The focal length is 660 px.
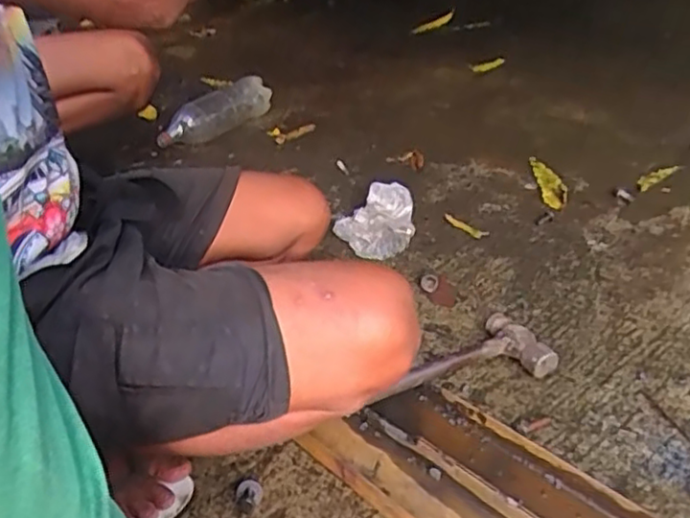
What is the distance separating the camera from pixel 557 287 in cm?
98.9

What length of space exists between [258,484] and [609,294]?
58.4 cm

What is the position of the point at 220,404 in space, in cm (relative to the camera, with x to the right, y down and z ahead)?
(-9.7, 11.4, 51.8)

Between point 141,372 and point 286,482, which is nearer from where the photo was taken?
point 141,372

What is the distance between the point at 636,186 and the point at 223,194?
0.83 m

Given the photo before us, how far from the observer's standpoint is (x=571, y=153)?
147.2cm

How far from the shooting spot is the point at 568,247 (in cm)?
108.6

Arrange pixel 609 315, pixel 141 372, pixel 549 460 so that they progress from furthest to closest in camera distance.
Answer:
1. pixel 609 315
2. pixel 549 460
3. pixel 141 372

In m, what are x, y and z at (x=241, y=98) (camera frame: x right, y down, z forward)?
(-0.260, -0.404, 1.663)

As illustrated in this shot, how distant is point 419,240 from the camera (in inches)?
44.45

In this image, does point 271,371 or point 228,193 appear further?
point 228,193

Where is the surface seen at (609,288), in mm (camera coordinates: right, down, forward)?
(400, 44, 996)

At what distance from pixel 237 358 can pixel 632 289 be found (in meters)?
0.70

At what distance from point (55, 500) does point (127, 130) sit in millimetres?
1434

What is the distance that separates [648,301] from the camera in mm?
964

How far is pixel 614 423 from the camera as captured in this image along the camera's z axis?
786mm

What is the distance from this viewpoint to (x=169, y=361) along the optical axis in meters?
0.51

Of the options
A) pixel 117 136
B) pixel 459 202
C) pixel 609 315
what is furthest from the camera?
pixel 117 136

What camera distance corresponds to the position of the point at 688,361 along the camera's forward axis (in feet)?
2.84

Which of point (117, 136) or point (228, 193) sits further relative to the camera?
point (117, 136)

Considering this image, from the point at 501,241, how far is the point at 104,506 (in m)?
0.91

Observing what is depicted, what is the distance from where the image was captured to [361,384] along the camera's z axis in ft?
1.77

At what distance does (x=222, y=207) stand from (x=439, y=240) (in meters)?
0.44
